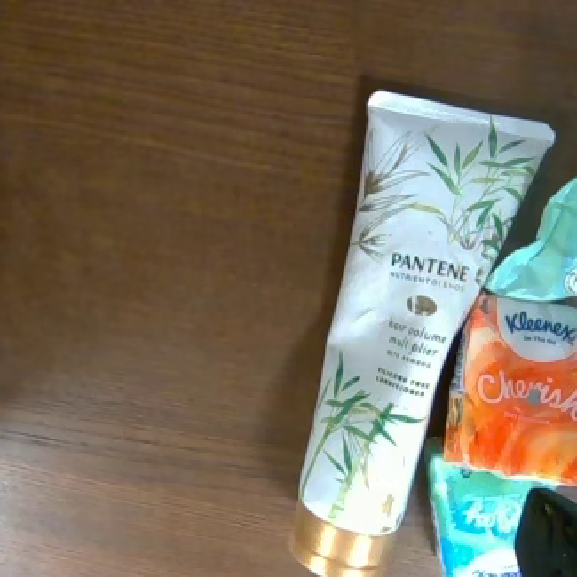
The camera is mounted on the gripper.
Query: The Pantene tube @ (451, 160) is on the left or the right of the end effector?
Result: Right
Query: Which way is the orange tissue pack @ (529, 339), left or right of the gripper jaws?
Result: Right
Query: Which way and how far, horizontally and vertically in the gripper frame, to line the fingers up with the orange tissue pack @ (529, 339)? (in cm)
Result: 12.2 centimetres to the right; 4.0 centimetres down
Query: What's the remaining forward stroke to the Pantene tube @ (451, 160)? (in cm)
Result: ~16.8 centimetres
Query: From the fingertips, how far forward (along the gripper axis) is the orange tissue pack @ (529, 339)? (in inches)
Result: ~5.5 inches
